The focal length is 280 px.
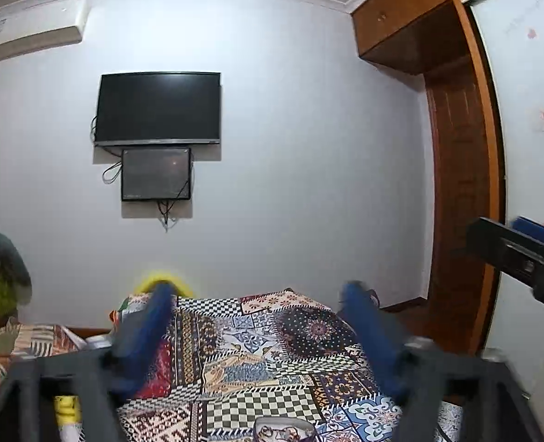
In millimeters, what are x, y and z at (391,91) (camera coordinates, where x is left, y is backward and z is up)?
(-976, -1979, 1037)

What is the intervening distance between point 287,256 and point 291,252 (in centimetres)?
3.8

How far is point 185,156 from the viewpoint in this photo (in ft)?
4.84

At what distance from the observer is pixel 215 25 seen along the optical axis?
1.52 m

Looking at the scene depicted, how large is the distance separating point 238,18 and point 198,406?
2060mm

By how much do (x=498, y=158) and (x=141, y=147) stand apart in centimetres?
179.6

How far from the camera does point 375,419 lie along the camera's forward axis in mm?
397

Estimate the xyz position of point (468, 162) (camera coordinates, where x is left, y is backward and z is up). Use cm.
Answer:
(-146.2, -169.8, 42.1)

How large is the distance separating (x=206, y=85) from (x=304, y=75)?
0.69 metres

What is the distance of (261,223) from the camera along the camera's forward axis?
1719 mm

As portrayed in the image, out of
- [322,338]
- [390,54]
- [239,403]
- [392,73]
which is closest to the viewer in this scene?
[239,403]

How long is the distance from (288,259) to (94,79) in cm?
168.1

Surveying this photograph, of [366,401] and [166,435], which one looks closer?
[166,435]

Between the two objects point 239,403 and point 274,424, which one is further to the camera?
point 239,403

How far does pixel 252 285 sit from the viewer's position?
5.697 feet

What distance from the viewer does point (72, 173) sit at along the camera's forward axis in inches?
52.65

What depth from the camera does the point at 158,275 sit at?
5.083 ft

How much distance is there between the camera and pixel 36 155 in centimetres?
123.9

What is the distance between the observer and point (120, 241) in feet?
4.80

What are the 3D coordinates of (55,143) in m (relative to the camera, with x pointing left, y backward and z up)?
(1.286, -1.280, 0.454)

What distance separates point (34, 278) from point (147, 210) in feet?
2.98

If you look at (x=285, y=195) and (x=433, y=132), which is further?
(x=433, y=132)

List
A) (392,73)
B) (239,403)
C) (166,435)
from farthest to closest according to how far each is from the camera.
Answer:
(392,73), (239,403), (166,435)
